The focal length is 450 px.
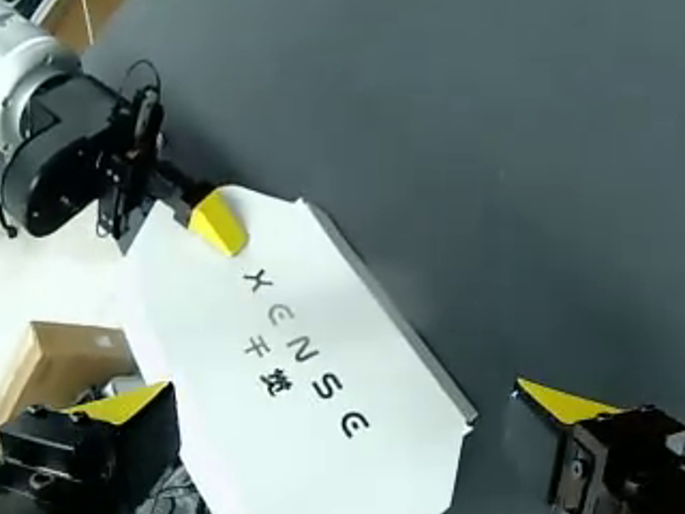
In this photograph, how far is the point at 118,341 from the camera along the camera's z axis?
1.318 meters

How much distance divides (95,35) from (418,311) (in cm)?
148.5

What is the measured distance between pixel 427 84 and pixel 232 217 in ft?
0.626

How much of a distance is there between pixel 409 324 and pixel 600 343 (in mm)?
136

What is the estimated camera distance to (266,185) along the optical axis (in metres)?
0.389

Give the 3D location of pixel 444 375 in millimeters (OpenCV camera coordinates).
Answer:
(64, 76, 275)

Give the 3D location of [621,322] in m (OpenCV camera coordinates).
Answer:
(0.187, 0.046, 0.260)

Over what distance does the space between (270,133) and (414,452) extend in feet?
0.966

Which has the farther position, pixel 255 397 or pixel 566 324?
pixel 566 324

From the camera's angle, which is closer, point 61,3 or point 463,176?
point 463,176

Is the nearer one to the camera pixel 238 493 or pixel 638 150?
pixel 238 493

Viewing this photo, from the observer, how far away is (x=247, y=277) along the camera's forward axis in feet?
0.890

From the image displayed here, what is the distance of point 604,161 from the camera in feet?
0.916

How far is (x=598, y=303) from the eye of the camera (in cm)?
26.9

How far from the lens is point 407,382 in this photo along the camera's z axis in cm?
25.6

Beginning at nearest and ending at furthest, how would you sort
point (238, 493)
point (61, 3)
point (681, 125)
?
1. point (238, 493)
2. point (681, 125)
3. point (61, 3)

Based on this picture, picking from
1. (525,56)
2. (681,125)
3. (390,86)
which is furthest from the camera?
(390,86)

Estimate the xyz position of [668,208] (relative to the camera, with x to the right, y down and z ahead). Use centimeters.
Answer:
(22.9, -3.1, 25.5)

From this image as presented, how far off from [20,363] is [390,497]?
1.296 meters

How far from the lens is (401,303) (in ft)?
1.066

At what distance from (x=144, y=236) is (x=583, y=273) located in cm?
28.8

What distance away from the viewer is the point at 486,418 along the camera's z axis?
0.286 meters

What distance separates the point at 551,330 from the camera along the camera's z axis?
27.9 centimetres
